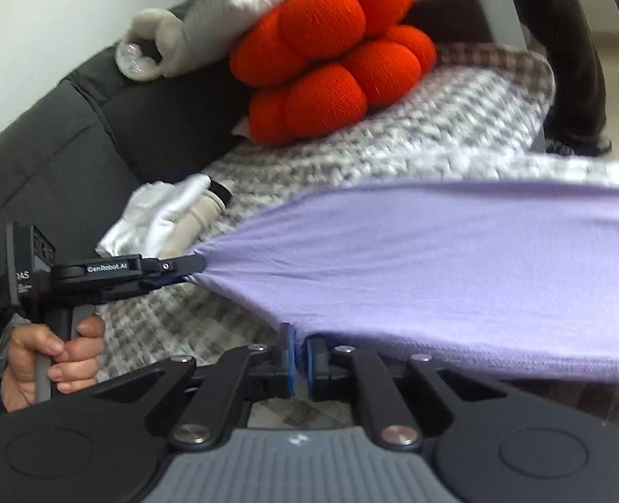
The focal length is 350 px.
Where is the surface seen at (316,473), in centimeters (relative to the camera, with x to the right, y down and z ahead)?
(0.1, 3.6, 5.0)

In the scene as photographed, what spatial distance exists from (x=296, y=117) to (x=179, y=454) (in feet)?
1.695

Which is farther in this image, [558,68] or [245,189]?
[558,68]

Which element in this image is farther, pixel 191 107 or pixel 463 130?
pixel 191 107

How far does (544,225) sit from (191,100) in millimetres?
720

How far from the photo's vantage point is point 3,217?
21.65 inches

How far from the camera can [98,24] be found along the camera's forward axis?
0.714 metres

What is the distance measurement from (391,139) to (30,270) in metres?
0.417

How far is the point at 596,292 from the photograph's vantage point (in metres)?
0.122

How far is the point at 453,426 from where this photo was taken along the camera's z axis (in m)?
0.059

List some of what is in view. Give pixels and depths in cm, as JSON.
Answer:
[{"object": "grey quilted sofa cover", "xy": [412, 131], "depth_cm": 42.0}, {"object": "lilac garment", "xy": [459, 264], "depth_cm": 17.7}]

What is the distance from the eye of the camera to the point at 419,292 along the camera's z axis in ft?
0.558

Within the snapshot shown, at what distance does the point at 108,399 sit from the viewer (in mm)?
66

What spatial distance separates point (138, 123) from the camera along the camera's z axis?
671 mm

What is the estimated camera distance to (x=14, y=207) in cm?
55.9

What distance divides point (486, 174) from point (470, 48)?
1.395 ft

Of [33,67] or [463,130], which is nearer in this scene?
[463,130]

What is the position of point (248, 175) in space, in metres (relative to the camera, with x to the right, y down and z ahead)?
(-0.099, -0.123, 0.562)
